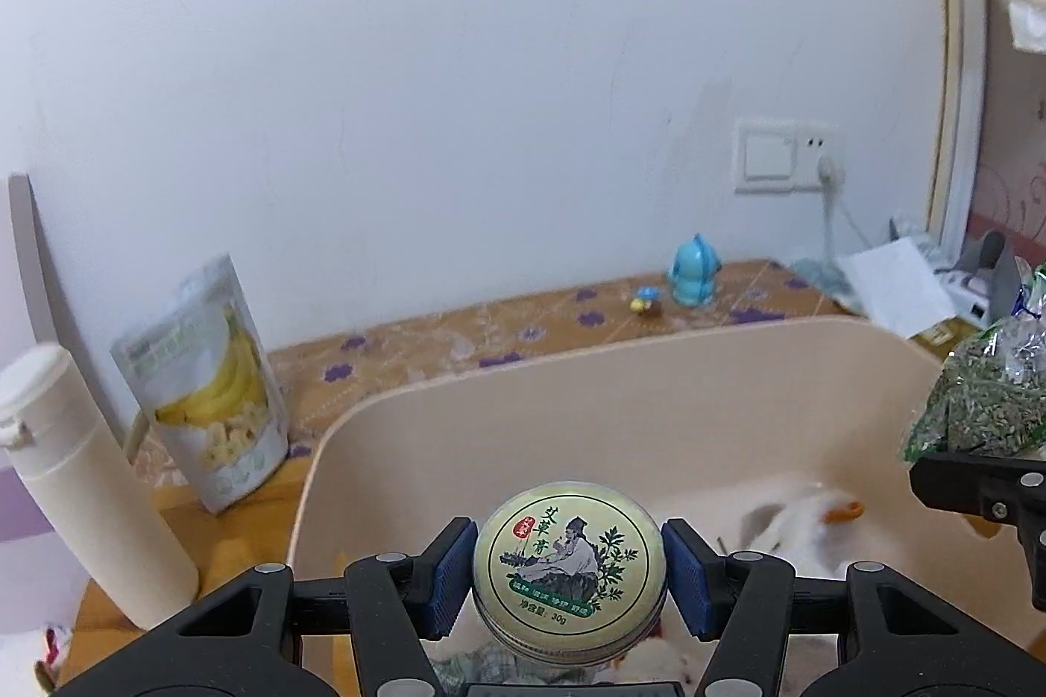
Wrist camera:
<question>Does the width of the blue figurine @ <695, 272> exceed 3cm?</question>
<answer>yep</answer>
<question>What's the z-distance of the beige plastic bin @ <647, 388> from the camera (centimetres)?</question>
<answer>27.9cm, roughly.</answer>
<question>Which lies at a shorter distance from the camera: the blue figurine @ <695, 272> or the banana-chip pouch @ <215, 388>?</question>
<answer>Looks like the banana-chip pouch.</answer>
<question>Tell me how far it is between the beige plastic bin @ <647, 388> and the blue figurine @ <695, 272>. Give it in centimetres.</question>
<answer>That's roughly 29.4cm.</answer>
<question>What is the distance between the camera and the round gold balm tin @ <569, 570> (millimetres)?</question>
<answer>It's roughly 127mm from the lens.</answer>
